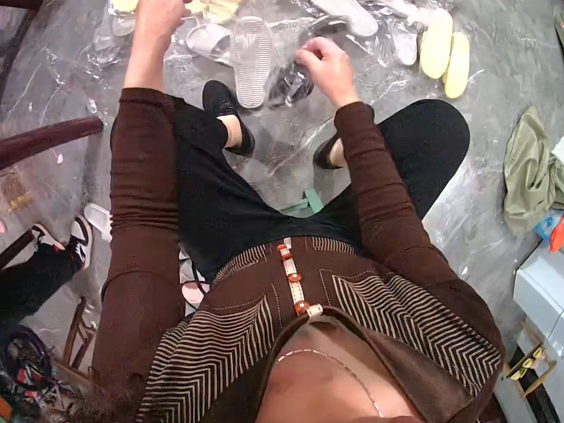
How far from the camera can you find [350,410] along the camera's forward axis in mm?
124

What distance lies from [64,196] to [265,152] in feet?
3.11

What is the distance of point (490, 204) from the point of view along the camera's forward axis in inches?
36.09

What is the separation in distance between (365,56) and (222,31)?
17.34 inches

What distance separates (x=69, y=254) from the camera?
814mm

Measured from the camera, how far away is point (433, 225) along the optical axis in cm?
78.2

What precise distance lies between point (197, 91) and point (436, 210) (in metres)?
0.90

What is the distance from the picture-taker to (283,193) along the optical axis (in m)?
0.85

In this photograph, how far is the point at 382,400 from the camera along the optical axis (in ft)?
0.41

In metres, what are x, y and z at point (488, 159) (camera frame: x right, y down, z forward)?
(0.935, -0.241, 0.813)

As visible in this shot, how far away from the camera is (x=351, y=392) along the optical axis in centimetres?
13.6

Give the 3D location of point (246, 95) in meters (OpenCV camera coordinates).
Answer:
(-0.102, -0.337, 0.663)

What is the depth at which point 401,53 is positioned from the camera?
62.4 cm

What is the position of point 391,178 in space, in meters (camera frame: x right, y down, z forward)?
(0.166, -0.051, 0.349)

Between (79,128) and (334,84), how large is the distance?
0.62 m

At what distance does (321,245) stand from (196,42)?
67.3 cm

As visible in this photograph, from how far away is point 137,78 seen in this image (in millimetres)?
205
